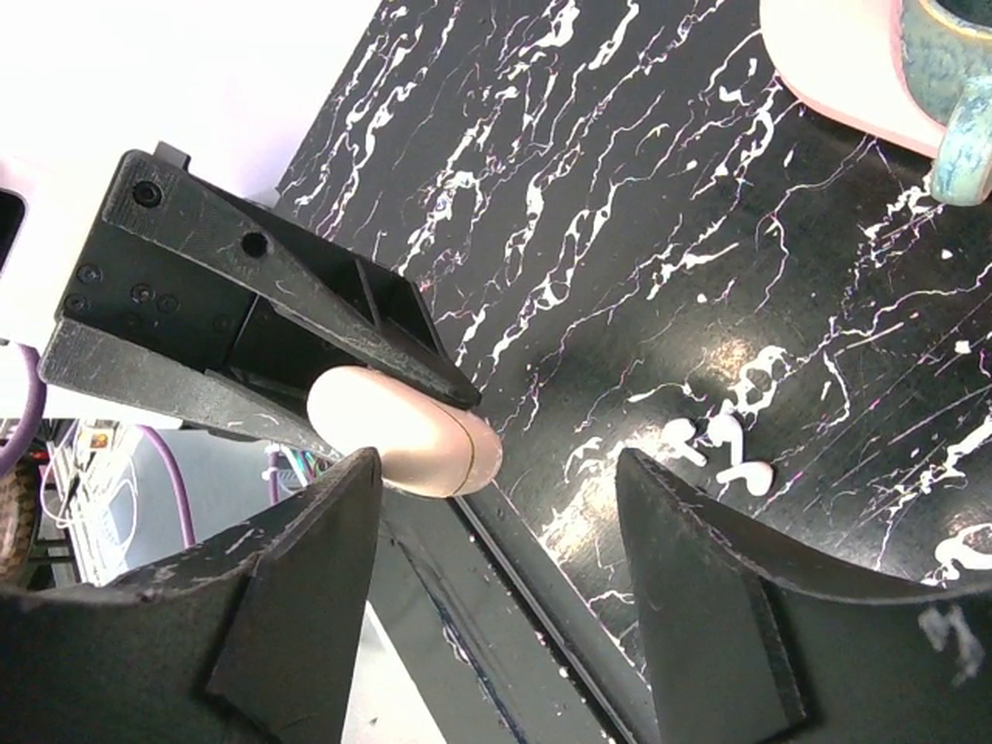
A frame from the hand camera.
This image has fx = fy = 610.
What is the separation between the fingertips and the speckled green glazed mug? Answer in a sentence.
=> The straight-line distance between the gripper tips and the speckled green glazed mug is 9.3 inches.
